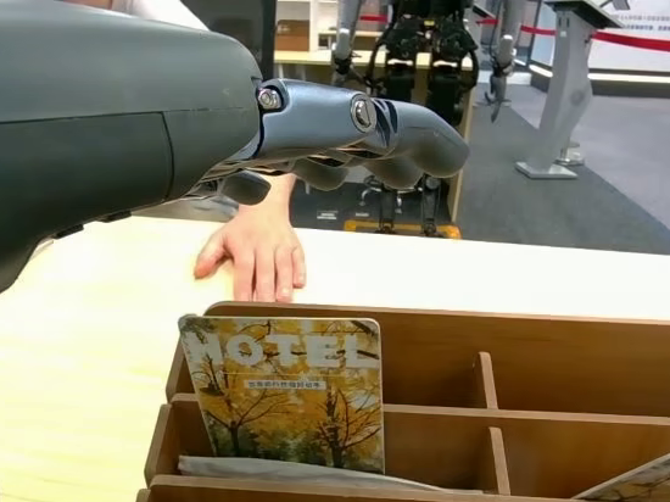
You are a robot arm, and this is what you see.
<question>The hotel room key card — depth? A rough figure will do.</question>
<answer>0.14 m</answer>
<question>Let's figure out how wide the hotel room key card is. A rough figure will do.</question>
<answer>0.05 m</answer>
